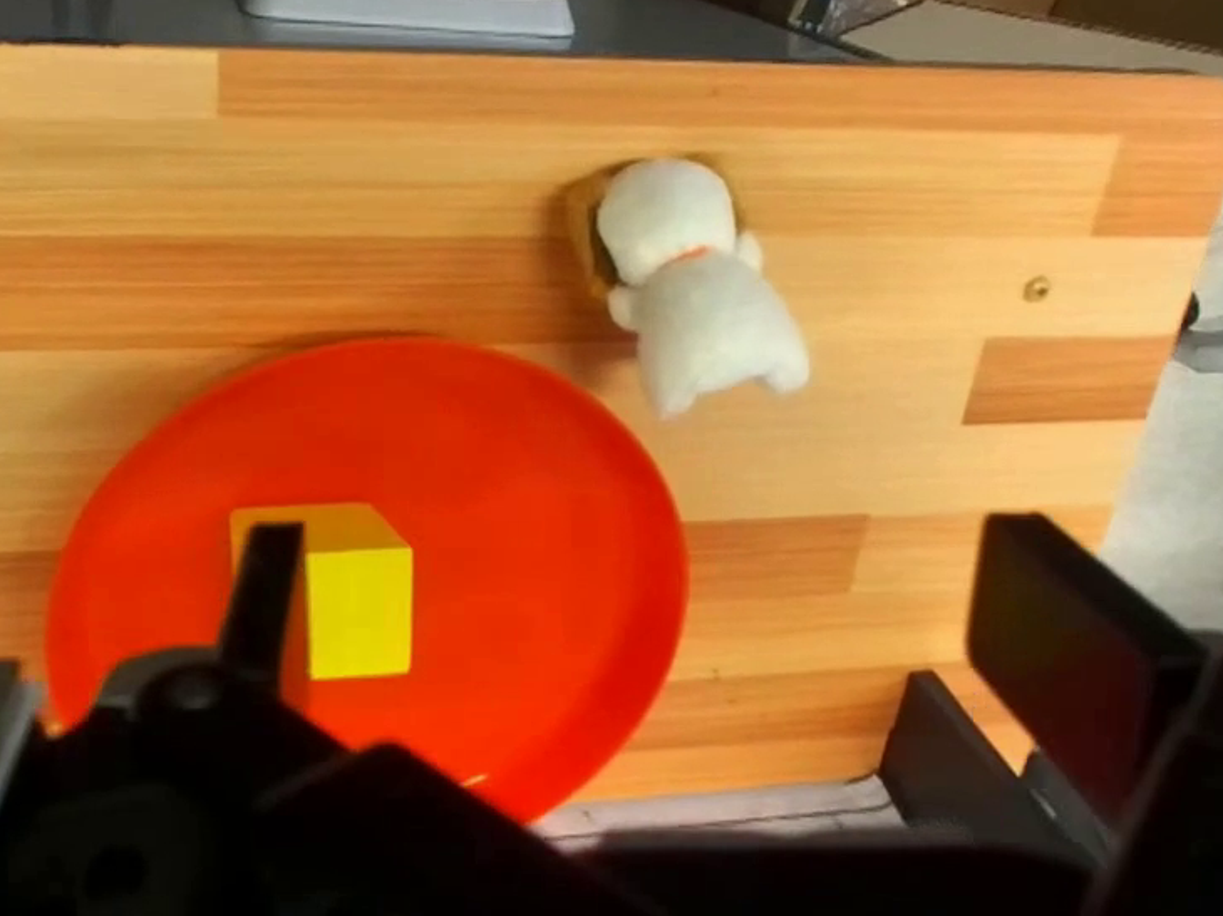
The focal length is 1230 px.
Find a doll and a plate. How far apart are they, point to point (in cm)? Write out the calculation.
Doll: at (706, 308), depth: about 32.1 cm
Plate: at (523, 493), depth: about 36.6 cm
Offset in the image plane: about 6.7 cm
Depth offset = 36.6 - 32.1 = 4.5 cm
Distance = sqrt(offset in the image plane^2 + depth offset^2) = sqrt(6.7^2 + 4.5^2) = 8.1 cm
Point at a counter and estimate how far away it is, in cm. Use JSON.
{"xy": [372, 185], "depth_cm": 32.6}
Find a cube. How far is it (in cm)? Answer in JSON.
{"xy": [361, 613], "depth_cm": 33.9}
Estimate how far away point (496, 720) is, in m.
0.403
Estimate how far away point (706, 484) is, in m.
0.384
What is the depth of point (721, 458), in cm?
37.9
